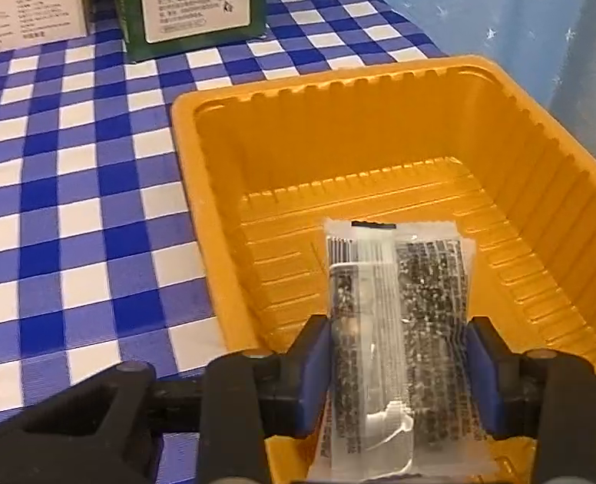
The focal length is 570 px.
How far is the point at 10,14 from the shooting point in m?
0.46

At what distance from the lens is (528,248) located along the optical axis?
1.054ft

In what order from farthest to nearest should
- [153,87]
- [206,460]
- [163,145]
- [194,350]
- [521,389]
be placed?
1. [153,87]
2. [163,145]
3. [194,350]
4. [521,389]
5. [206,460]

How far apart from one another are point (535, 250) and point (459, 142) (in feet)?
0.31

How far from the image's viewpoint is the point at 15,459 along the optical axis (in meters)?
0.07

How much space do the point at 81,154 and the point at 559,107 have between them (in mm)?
915

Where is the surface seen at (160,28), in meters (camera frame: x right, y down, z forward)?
(-0.120, -0.174, 0.448)

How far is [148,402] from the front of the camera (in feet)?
0.30

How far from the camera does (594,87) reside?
91.2 centimetres

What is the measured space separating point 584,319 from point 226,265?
7.63 inches

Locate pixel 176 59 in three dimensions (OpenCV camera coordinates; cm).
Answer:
(-10.8, -15.2, 46.6)

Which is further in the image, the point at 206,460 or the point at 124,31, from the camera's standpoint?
the point at 124,31

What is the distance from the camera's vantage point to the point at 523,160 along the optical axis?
12.66 inches

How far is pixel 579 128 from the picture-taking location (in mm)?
987

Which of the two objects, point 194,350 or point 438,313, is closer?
point 438,313

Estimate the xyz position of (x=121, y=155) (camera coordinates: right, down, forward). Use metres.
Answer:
(-0.122, -0.056, 0.376)

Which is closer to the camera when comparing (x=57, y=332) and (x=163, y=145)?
(x=57, y=332)

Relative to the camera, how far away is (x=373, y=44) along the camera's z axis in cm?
48.3

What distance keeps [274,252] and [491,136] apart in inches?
6.18

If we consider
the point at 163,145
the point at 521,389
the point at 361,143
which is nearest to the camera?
the point at 521,389

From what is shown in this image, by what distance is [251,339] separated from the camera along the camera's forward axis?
209mm

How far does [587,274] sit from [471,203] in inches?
3.70

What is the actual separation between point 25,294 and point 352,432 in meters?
0.23
